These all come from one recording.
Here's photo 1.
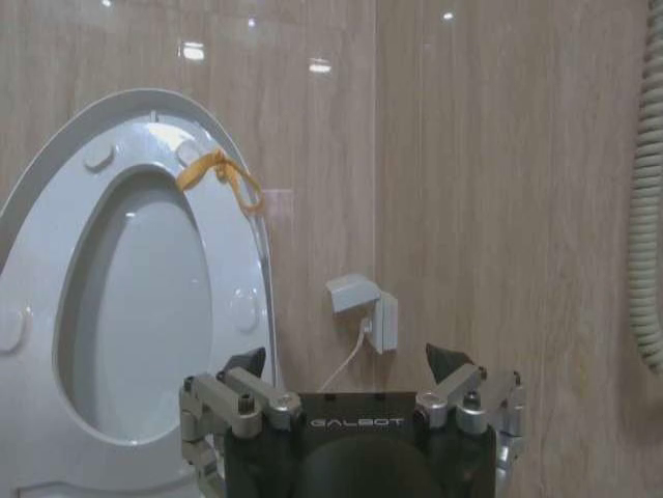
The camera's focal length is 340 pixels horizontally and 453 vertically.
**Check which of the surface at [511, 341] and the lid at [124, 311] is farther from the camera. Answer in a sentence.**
Comparing the lid at [124, 311] and the surface at [511, 341], the more distant object is the lid at [124, 311].

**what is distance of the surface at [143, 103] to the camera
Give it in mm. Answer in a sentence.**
The surface at [143, 103] appears at a camera distance of 549 millimetres.

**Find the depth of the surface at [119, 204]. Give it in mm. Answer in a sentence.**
Measured from the camera, the surface at [119, 204] is 512 millimetres away.

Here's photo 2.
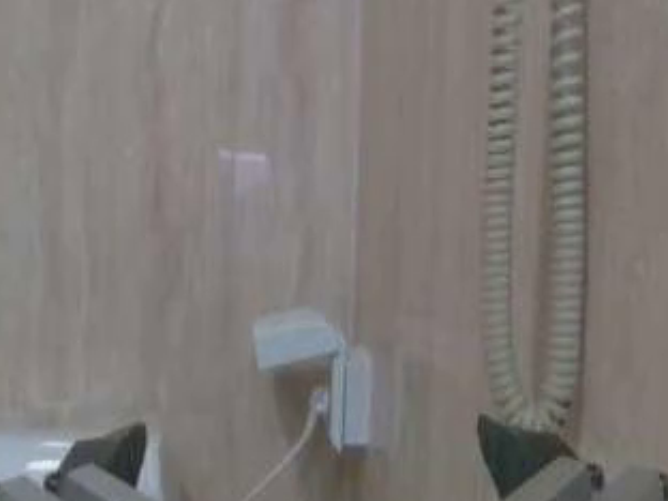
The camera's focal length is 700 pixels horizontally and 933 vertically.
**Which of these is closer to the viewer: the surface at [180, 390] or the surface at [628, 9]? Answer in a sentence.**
In this photo, of the surface at [180, 390] and the surface at [628, 9], the one closer to the camera is the surface at [628, 9].

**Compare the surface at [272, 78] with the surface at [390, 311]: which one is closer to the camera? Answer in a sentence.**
Looking at the surface at [272, 78] and the surface at [390, 311], the camera sits closer to the surface at [390, 311].

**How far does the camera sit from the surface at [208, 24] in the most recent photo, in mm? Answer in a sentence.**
The photo places the surface at [208, 24] in the most recent photo at a depth of 973 millimetres.

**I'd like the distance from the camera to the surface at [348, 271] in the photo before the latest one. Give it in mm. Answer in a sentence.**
From the lens, the surface at [348, 271] in the photo before the latest one is about 826 millimetres away.

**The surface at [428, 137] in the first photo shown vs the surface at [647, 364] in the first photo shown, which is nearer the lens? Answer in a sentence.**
The nearer to the camera, of the surface at [428, 137] in the first photo shown and the surface at [647, 364] in the first photo shown, is the surface at [647, 364] in the first photo shown.

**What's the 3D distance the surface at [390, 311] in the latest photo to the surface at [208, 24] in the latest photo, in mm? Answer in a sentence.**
Taking depth into account, the surface at [390, 311] in the latest photo and the surface at [208, 24] in the latest photo are 439 millimetres apart.

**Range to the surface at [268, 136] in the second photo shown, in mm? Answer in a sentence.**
The surface at [268, 136] in the second photo shown is at a depth of 979 millimetres.

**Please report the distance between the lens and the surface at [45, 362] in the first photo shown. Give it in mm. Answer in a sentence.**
Judging by eye, the surface at [45, 362] in the first photo shown is 423 millimetres from the camera.

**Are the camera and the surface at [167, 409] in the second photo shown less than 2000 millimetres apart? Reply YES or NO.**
YES.

